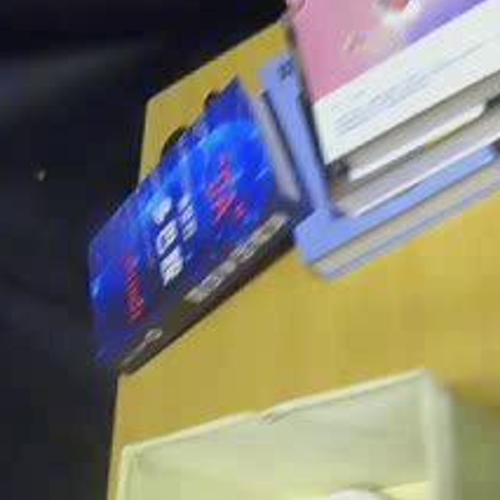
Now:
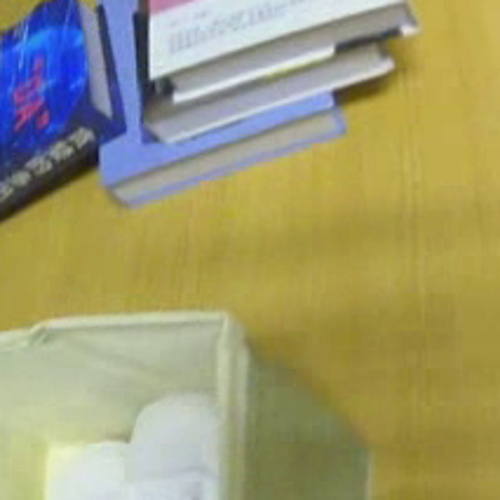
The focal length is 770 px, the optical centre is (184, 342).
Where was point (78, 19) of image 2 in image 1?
[249, 111]
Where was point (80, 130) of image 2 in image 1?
[274, 215]
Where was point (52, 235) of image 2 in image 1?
[265, 315]
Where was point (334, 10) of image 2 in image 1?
[474, 72]
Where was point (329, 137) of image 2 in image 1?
[497, 188]
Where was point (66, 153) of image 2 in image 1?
[265, 238]
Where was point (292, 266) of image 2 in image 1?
[487, 313]
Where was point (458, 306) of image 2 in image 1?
out of view
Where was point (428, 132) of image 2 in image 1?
out of view
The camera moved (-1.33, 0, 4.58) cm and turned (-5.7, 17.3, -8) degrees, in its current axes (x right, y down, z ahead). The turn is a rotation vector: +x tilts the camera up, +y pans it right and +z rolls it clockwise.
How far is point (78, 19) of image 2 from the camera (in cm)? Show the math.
Match in image 1: (249, 111)
Lens distortion: too large to triangulate
Depth ~ 55.2 cm
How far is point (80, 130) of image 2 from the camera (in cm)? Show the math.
Match in image 1: (274, 215)
Lens distortion: too large to triangulate
Depth ~ 51.7 cm
